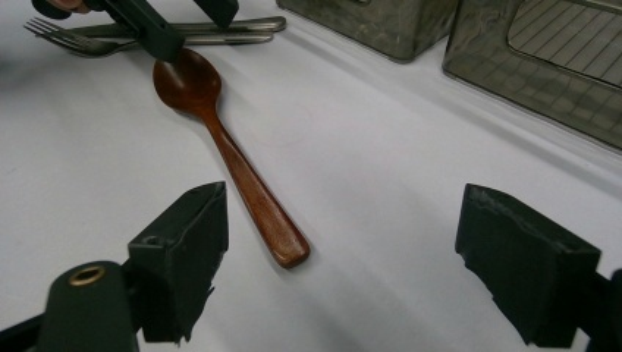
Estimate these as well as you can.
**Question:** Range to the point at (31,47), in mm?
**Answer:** 282 millimeters

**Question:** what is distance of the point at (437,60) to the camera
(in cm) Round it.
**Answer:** 22 centimeters

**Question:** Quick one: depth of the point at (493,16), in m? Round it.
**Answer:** 0.17 meters

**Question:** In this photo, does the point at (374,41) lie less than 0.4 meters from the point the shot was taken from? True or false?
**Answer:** True

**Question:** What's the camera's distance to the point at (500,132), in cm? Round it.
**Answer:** 18 centimeters

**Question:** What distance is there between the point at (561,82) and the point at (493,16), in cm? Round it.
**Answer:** 5 centimeters

